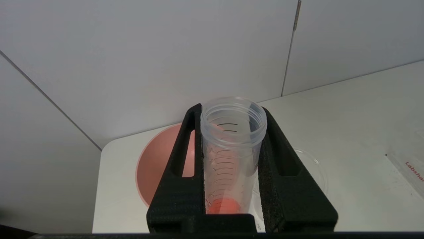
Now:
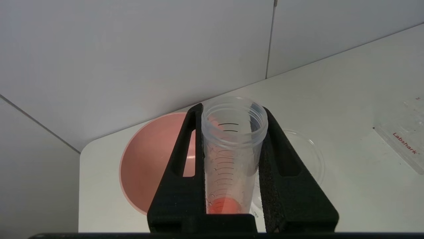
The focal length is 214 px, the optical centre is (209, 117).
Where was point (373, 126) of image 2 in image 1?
[385, 153]
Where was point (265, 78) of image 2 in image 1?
[281, 96]
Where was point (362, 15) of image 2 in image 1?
[383, 43]
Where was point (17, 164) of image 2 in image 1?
[47, 154]
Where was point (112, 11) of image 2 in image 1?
[146, 28]
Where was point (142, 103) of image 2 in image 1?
[163, 110]
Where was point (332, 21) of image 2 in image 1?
[351, 47]
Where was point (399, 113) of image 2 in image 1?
[412, 143]
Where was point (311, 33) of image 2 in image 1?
[329, 57]
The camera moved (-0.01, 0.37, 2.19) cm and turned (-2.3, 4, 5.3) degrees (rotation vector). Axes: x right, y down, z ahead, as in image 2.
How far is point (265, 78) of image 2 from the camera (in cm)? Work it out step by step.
Match in image 1: (281, 96)
Lens distortion: small
Corrected for the turn = (281, 96) rotated by (2.3, -4, -5.3) degrees = (262, 82)
Shift in y = 82 − 78 = 4 px, too small to triangulate
Depth ≈ 44.1 cm
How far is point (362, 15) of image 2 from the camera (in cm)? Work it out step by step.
Match in image 1: (383, 43)
Lens distortion: small
Corrected for the turn = (383, 43) rotated by (2.3, -4, -5.3) degrees = (354, 23)
Shift in x = 354 − 362 = -8 px, too small to triangulate
Depth ≈ 39.4 cm
